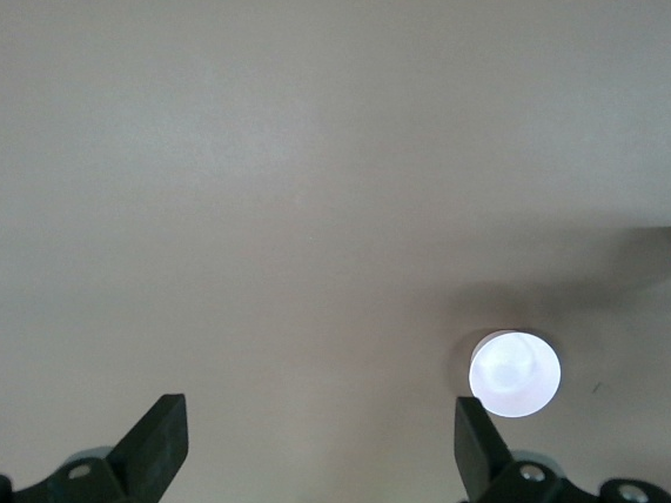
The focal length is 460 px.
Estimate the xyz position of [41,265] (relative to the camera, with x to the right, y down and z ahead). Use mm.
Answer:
(-422, 19, 663)

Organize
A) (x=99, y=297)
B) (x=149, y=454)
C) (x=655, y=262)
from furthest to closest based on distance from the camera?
(x=99, y=297) > (x=655, y=262) > (x=149, y=454)

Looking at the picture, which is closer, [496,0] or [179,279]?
[496,0]

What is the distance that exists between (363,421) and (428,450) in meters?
0.106

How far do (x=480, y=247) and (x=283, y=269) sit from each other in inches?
10.63

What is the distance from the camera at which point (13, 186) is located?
646 millimetres

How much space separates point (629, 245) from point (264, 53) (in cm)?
54.4

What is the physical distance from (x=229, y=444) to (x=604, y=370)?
555mm

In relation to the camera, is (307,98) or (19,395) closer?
(307,98)

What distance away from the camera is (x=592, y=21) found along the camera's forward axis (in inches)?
21.74

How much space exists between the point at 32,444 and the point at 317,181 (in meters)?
0.603

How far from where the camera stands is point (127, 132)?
62.1cm

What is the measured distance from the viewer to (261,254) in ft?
2.084

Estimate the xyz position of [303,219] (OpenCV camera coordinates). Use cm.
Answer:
(-4.3, -4.4, 62.3)

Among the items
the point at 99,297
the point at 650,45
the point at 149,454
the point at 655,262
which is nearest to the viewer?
the point at 149,454

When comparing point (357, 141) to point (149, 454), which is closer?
point (149, 454)

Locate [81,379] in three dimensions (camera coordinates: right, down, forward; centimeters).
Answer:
(-38.0, 19.1, 68.8)

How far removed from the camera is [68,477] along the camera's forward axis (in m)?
0.106

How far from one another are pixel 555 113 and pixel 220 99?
1.431ft

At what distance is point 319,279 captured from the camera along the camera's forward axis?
63.5cm

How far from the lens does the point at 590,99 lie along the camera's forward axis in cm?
56.8

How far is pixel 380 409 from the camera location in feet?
2.164

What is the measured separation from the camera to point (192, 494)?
2.318 ft
